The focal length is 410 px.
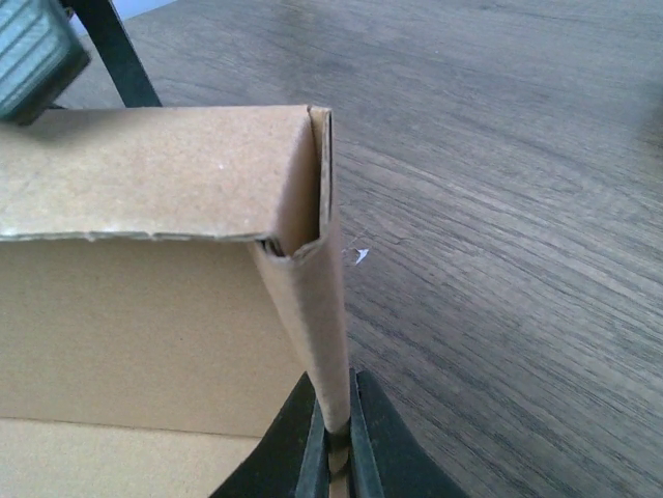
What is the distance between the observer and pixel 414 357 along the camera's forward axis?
17.2 centimetres

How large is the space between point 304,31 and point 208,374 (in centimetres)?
41.3

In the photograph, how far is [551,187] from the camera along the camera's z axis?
23.3 cm

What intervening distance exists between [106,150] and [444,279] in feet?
0.548

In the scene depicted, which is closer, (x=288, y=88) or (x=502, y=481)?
(x=502, y=481)

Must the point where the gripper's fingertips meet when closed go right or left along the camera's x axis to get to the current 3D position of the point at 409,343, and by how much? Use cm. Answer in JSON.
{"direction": "right", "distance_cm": 3.3}

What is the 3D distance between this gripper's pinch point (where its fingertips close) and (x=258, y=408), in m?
0.047

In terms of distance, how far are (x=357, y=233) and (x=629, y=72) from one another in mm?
266

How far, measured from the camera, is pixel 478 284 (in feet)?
0.634

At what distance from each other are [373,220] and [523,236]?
0.079m

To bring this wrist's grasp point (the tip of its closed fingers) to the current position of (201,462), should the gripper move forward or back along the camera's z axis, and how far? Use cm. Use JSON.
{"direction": "forward", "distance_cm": 5.1}

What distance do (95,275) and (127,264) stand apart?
1.0 centimetres

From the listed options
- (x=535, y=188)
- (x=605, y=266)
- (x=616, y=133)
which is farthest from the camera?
(x=616, y=133)

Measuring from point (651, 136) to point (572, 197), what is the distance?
8.6cm

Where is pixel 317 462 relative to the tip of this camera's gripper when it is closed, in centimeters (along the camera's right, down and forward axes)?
(-0.4, 0.1, -2.9)

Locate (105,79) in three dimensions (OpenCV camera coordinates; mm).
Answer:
(-224, -169, 400)

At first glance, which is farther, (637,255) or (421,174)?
(421,174)

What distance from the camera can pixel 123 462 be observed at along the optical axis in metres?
0.146

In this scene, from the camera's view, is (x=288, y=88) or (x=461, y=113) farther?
(x=288, y=88)

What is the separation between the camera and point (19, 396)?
0.454ft

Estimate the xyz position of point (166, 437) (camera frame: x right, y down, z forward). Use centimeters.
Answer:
(-6.1, 7.0, 15.0)

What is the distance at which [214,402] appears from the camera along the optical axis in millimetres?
130

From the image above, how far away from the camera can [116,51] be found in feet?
0.408

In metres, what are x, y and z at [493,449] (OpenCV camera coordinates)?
(0.059, 0.072, 0.145)

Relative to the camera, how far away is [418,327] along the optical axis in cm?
18.1

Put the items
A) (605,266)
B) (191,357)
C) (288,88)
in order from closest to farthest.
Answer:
1. (191,357)
2. (605,266)
3. (288,88)

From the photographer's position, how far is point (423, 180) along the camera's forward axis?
0.249 meters
